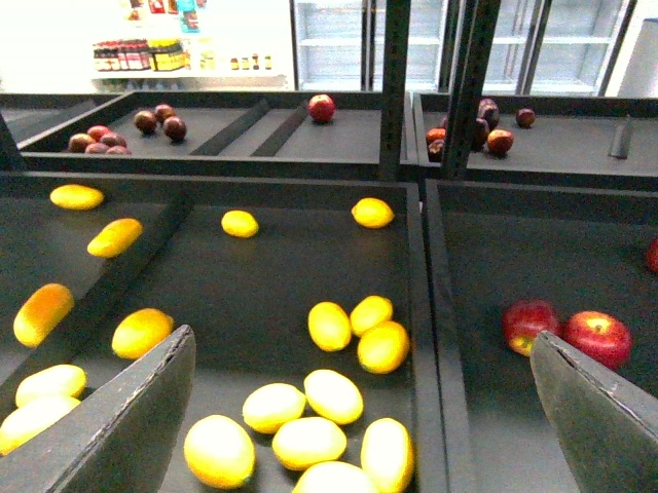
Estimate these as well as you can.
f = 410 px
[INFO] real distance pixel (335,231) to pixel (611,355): 21.3 inches
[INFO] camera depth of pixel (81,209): 37.9 inches
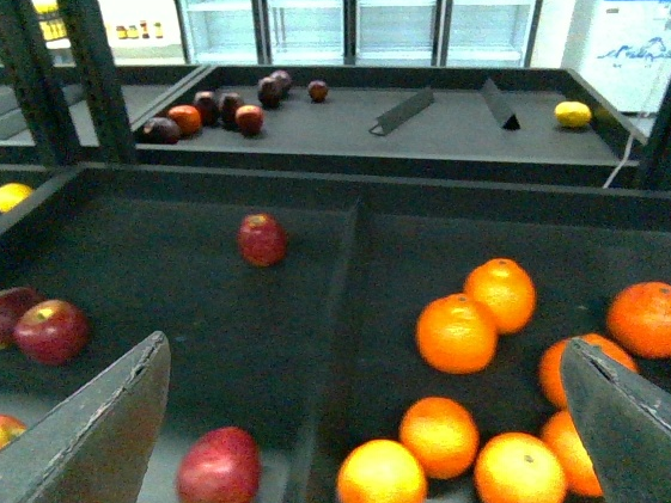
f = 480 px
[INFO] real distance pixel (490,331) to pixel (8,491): 22.1 inches
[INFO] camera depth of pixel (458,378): 23.3 inches
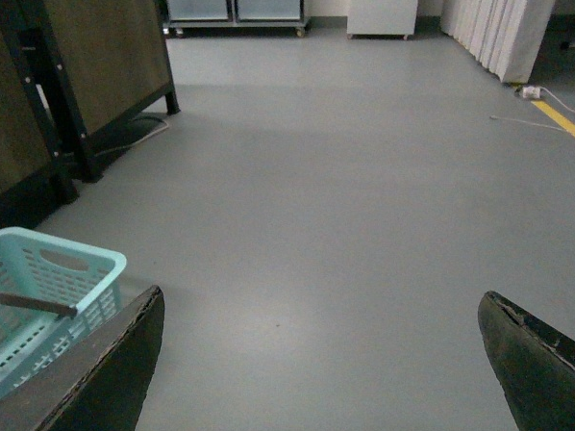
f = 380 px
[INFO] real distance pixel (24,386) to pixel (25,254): 30.5 inches
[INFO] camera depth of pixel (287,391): 24.7 inches
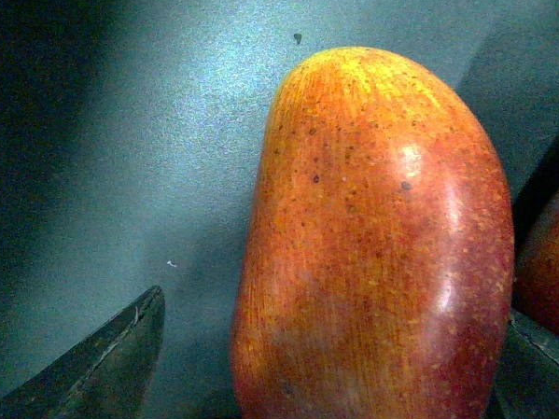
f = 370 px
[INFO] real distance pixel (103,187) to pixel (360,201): 3.5 inches
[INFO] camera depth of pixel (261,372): 2.9 inches
